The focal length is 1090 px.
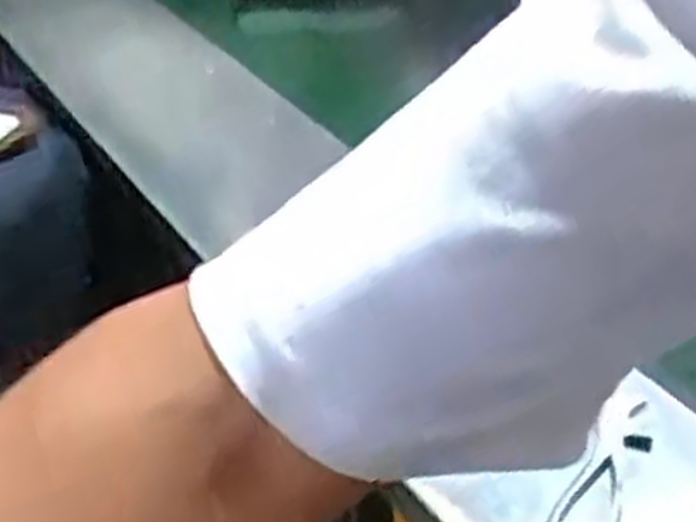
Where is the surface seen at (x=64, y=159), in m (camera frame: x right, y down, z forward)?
(-0.345, -0.124, 1.307)

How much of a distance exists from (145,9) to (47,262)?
2.059ft

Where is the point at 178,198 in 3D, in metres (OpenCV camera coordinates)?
(-0.277, -0.101, 1.761)

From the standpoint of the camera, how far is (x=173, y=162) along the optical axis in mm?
1771

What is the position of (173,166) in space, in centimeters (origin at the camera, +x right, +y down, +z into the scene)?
(-28.6, -15.5, 176.8)

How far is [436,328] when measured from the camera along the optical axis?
0.857 ft

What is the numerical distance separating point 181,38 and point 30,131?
0.56 m

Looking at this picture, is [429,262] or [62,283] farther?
[62,283]

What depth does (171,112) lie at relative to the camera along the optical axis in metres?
1.76

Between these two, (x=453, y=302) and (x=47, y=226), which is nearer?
(x=453, y=302)

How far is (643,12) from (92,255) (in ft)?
3.88

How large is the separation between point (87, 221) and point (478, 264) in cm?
115.1

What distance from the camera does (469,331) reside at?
0.26 m

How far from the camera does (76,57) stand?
67.93 inches

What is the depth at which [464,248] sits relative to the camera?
25.5 cm

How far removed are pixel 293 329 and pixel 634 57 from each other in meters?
0.10

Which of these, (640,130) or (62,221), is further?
(62,221)

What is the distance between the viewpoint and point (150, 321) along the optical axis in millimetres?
290

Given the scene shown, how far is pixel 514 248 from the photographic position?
0.842 ft

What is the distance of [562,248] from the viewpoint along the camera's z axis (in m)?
0.26

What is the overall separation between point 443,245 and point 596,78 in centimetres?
5.2
